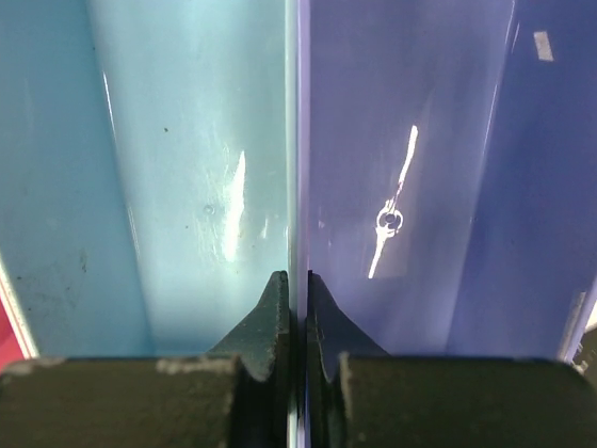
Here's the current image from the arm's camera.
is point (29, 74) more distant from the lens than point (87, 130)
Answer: no
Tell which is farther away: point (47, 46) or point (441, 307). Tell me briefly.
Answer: When point (47, 46) and point (441, 307) are compared by camera distance, the farther is point (441, 307).
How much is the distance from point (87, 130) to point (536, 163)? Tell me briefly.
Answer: Straight-line distance, point (87, 130) to point (536, 163): 16 cm.
